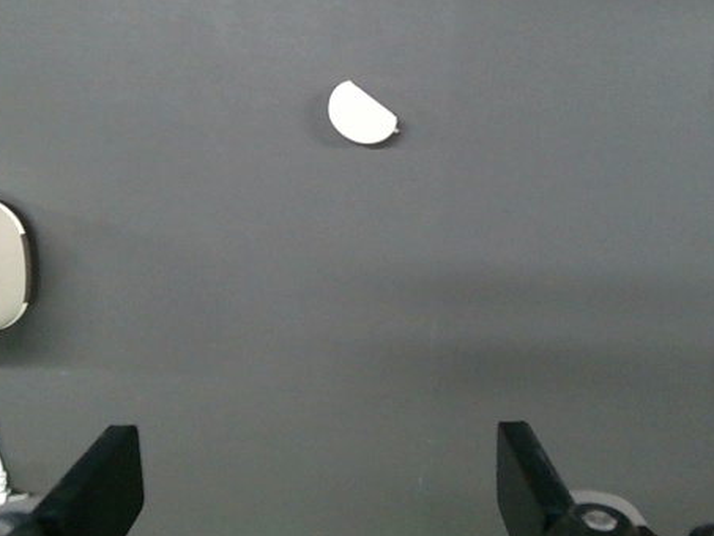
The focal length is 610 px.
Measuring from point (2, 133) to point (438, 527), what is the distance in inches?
23.72

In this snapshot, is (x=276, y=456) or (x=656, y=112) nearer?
(x=656, y=112)

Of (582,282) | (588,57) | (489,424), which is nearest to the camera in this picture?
(588,57)

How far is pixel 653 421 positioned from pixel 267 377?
0.40 meters

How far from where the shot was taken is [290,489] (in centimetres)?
66.9

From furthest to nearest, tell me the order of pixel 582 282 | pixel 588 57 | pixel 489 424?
pixel 489 424 > pixel 582 282 > pixel 588 57

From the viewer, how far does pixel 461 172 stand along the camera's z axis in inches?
22.75

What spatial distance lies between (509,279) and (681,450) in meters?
0.26

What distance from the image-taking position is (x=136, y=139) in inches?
22.80

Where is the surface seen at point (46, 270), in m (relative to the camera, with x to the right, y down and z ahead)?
(-0.313, 0.002, 0.615)

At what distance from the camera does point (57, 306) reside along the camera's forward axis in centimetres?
62.5

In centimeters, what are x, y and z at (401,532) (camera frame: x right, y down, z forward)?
(4.8, 28.6, 67.8)

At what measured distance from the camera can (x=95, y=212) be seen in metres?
0.60

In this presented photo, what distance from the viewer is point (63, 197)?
596 mm

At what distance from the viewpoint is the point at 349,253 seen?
60.1 centimetres

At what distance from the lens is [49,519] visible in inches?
4.64

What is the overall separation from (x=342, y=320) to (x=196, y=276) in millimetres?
153

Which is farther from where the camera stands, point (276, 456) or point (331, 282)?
point (276, 456)

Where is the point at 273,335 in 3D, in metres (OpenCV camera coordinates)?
(-0.085, 0.067, 0.626)

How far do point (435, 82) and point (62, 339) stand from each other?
45.7 cm

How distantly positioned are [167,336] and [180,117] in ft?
0.73

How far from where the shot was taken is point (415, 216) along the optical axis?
590mm

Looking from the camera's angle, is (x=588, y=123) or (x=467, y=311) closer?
(x=588, y=123)
